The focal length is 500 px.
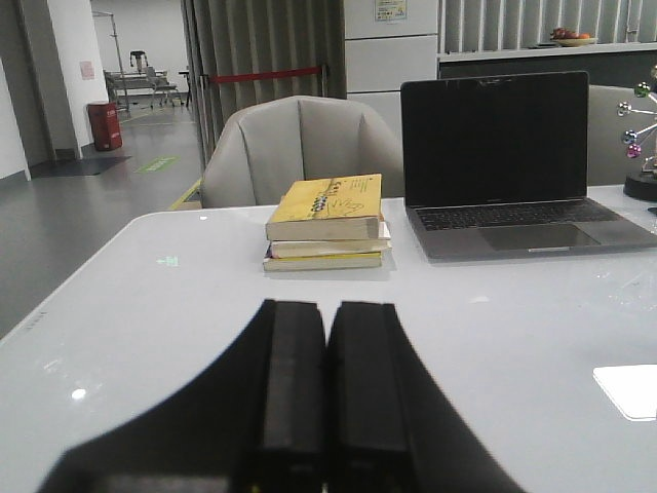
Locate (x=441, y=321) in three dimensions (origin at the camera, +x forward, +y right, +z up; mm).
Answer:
(515, 115, -100)

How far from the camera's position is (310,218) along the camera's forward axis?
656mm

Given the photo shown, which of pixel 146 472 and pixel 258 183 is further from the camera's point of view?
pixel 258 183

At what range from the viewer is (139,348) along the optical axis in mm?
505

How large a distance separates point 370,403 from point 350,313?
3.0cm

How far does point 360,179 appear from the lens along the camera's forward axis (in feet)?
2.703

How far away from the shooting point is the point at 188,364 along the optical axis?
474 mm

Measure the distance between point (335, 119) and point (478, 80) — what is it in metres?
0.460

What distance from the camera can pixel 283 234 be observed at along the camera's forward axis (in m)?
0.659

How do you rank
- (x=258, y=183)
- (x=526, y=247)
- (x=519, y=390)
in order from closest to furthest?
(x=519, y=390), (x=526, y=247), (x=258, y=183)

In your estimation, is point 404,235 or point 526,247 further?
point 404,235

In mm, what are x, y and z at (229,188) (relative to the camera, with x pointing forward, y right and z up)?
(1154, -229, 81)

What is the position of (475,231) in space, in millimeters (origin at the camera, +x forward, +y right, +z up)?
(732, 212, -11)

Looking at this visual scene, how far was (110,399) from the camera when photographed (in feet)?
1.412

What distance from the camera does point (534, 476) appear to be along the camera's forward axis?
327 mm

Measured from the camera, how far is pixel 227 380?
85 millimetres

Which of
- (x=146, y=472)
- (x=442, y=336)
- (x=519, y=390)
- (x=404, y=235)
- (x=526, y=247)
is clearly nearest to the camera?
(x=146, y=472)

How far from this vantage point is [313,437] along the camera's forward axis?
0.075 meters

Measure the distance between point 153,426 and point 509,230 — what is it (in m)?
0.716

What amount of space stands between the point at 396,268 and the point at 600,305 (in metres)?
0.231

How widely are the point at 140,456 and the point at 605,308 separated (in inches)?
21.78

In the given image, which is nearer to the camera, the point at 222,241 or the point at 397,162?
the point at 222,241
